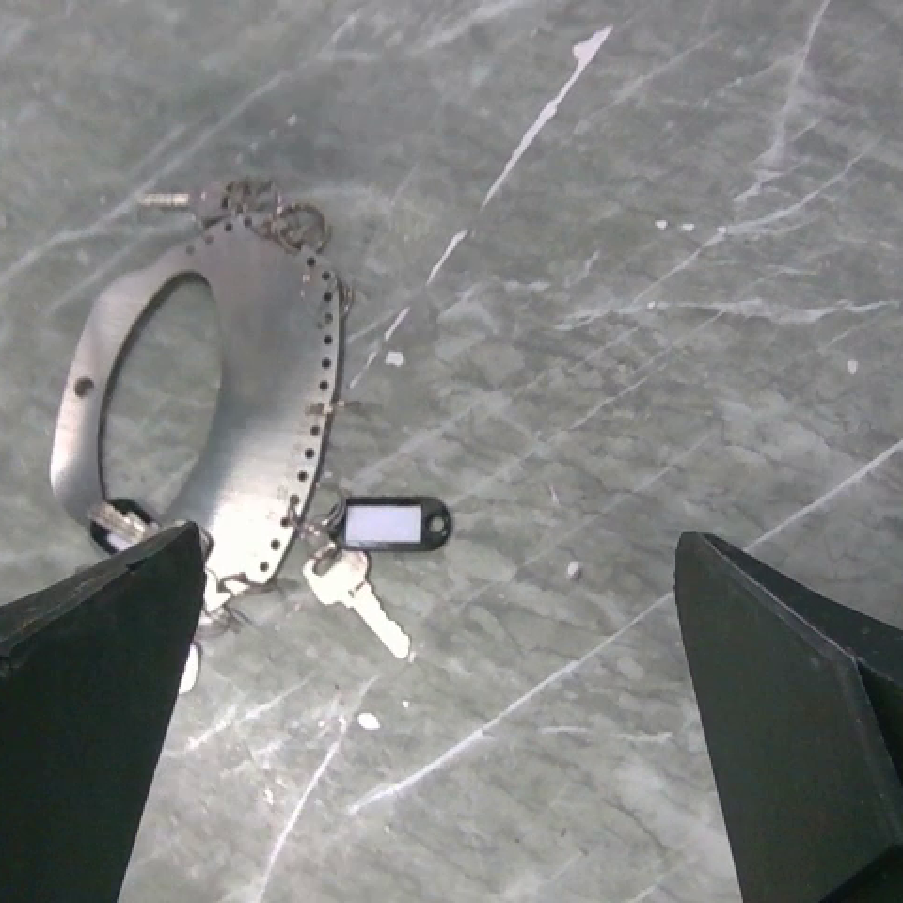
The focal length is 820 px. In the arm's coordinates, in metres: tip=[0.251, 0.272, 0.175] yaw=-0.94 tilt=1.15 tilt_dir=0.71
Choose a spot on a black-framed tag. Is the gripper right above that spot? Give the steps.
Black-framed tag: pixel (390, 522)
Where the gripper would land: (532, 613)
Offset right in the picture ~ -0.053 m
Offset up in the picture ~ 0.035 m
Picture right, in the arm's axes = (cos(yaw), sin(yaw)) = (cos(-0.94), sin(-0.94)) = (0.590, -0.808)
Picture up, in the arm's axes = (-sin(yaw), cos(yaw)) = (0.808, 0.590)
Move = offset right * picture right + offset up * picture up = -0.053 * (0.590, -0.808) + 0.035 * (0.808, 0.590) = (-0.003, 0.063) m
Target = tip + move = (0.251, 0.272) + (-0.003, 0.063) = (0.248, 0.335) m
Distance to move = sqrt((-0.003)**2 + 0.063**2) = 0.063 m
Lined up (within 0.02 m)? 0.063 >= 0.02, so no
